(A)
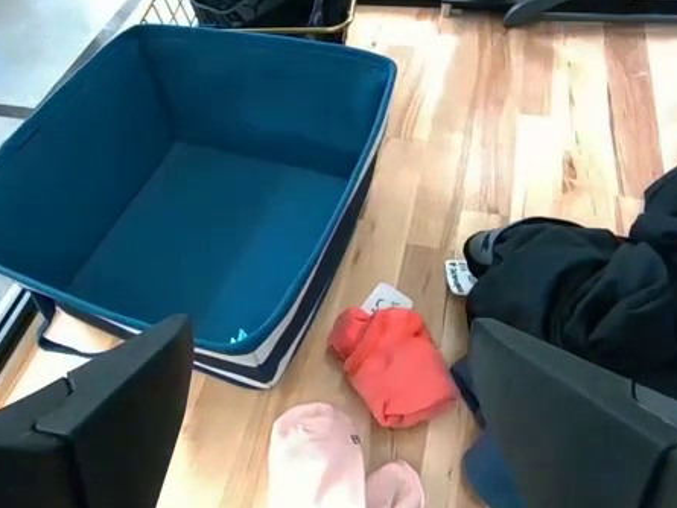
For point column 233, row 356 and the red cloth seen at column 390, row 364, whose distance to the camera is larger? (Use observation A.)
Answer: red cloth seen at column 390, row 364
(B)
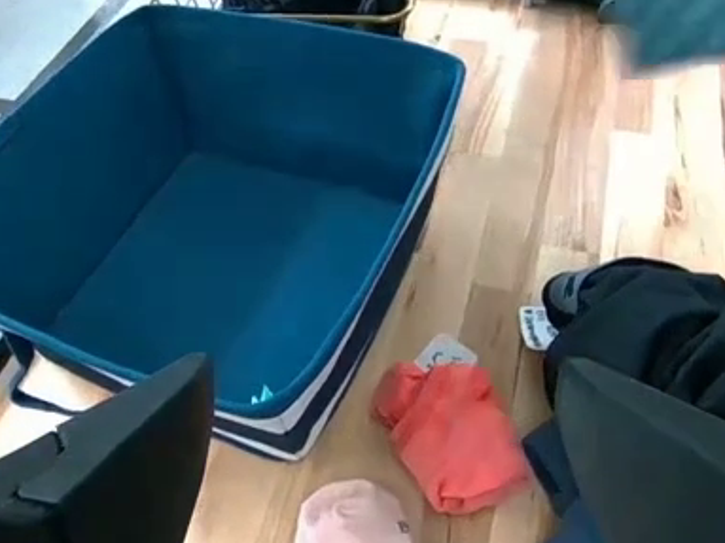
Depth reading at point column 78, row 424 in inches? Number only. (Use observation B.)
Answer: 2.9
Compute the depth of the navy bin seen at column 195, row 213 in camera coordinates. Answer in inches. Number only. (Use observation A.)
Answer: 20.1
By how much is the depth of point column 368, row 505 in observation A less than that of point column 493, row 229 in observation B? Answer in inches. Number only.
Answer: 6.6
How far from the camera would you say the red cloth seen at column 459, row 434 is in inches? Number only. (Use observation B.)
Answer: 14.1
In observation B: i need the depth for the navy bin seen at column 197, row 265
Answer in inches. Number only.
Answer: 19.7
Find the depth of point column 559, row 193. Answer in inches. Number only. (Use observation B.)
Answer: 20.7
